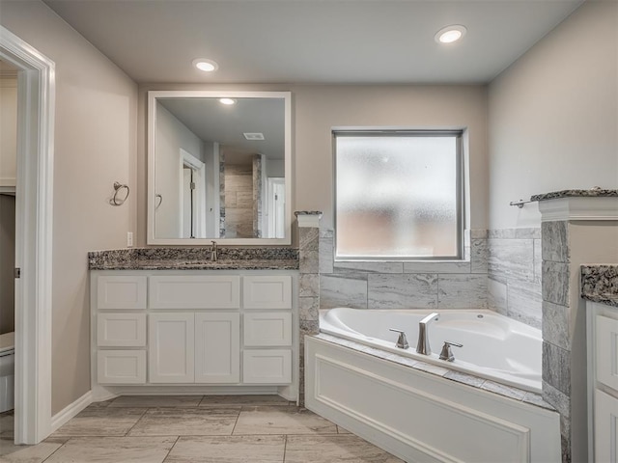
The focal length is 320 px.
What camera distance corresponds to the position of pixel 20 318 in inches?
65.0

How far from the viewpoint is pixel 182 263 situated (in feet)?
7.52

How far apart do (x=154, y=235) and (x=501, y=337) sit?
2674mm

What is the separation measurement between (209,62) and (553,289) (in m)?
2.42

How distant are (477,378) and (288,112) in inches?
86.1

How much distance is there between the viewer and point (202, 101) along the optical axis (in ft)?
8.50

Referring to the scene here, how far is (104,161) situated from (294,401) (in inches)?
82.5

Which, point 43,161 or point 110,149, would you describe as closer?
point 43,161

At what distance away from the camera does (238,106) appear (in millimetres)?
2586

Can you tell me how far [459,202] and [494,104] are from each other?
0.80 meters

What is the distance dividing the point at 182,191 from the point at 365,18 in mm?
1812

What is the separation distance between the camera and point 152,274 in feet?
6.75

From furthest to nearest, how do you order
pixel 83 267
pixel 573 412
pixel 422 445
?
1. pixel 83 267
2. pixel 422 445
3. pixel 573 412

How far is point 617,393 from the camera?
1046 millimetres

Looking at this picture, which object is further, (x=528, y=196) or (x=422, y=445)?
(x=528, y=196)

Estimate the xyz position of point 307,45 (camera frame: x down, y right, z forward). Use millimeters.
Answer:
(-1205, -9, 2045)

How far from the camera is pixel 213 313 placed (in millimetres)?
2045

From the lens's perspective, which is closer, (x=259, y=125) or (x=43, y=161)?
(x=43, y=161)

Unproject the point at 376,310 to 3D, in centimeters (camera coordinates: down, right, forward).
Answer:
(63, 54, 252)

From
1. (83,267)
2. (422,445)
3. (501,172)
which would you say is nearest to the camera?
(422,445)

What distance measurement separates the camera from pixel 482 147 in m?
2.58

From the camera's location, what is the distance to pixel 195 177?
2.60 m

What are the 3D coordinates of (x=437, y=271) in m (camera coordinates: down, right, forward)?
(0.32, 1.04, 2.54)
